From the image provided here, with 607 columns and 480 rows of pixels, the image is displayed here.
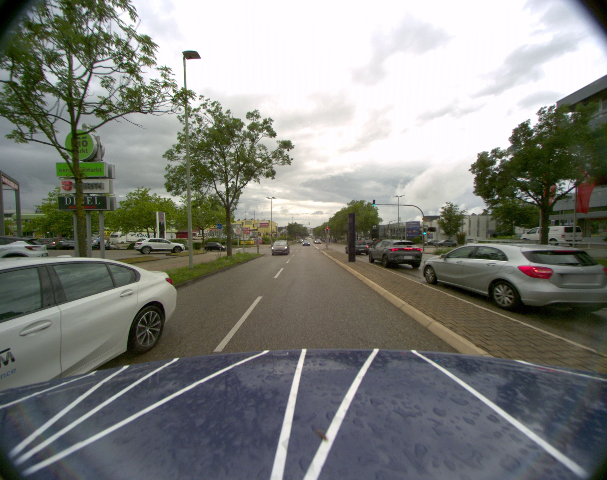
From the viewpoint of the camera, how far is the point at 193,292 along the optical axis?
7.26 meters

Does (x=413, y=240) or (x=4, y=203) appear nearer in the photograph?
(x=4, y=203)

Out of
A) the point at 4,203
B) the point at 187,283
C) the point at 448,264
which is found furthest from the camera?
the point at 4,203

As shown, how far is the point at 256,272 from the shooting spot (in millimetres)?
11683

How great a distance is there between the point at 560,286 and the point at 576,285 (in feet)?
0.97

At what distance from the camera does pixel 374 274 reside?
30.2ft

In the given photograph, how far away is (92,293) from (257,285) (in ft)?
16.9

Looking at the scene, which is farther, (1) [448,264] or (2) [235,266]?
(2) [235,266]

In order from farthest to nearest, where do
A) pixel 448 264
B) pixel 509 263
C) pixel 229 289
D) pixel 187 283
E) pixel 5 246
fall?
pixel 5 246 → pixel 187 283 → pixel 229 289 → pixel 448 264 → pixel 509 263

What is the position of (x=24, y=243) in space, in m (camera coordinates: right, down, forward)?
(-13.25, 0.07, 10.07)

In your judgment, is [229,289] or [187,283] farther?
[187,283]

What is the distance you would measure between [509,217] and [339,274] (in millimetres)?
64638

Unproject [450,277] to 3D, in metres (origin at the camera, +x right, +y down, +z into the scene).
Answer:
(4.21, 1.01, 6.14)

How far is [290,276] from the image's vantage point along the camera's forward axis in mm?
9635

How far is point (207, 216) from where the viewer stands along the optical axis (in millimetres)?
47805

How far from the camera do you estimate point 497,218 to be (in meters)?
56.3

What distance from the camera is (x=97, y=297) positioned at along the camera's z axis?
3080mm

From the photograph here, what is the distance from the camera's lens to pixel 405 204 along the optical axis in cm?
2749

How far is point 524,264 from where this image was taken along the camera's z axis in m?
4.31

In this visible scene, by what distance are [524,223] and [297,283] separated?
68.9m

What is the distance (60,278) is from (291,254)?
71.5 ft

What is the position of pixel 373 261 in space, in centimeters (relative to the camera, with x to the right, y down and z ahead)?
(443, 126, 1378)

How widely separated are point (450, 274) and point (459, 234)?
62813mm
